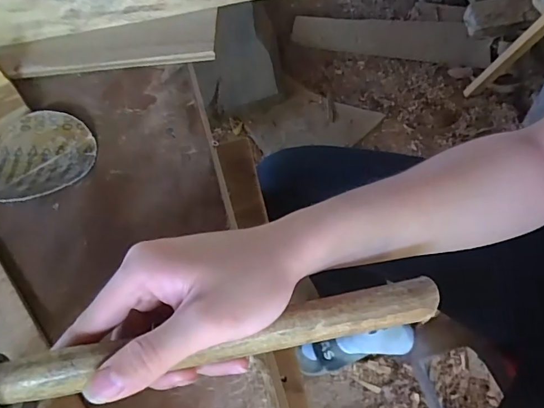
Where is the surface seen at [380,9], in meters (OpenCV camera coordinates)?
(0.380, -0.675, 1.460)

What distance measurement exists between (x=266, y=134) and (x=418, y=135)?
0.432 metres

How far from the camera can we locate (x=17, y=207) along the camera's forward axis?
0.351 m

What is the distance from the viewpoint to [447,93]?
1234 millimetres

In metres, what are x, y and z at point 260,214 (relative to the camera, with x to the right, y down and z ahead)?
(-0.011, 0.010, 0.441)

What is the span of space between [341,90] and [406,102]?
0.638 ft

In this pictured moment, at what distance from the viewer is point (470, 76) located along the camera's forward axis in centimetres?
125.6

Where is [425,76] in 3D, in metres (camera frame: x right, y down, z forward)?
(0.465, -0.386, 1.282)

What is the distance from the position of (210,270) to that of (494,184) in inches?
9.02

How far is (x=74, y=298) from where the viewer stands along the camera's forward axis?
0.311 metres

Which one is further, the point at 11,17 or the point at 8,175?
the point at 11,17

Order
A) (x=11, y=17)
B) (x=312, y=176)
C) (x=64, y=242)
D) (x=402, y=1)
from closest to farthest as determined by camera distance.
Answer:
1. (x=64, y=242)
2. (x=11, y=17)
3. (x=312, y=176)
4. (x=402, y=1)

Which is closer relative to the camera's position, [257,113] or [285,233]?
[285,233]

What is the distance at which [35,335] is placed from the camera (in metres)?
0.295

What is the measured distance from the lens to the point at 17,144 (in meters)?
0.381

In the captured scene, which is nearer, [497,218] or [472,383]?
[497,218]

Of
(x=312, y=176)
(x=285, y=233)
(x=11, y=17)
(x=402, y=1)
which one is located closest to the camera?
(x=285, y=233)

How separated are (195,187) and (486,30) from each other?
0.995 meters

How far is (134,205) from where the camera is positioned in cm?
34.1

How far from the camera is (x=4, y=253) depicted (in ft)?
1.093

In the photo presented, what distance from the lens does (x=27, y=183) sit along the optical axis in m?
0.357

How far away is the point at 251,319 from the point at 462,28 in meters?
1.334

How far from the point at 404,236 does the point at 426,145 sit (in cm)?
94.5
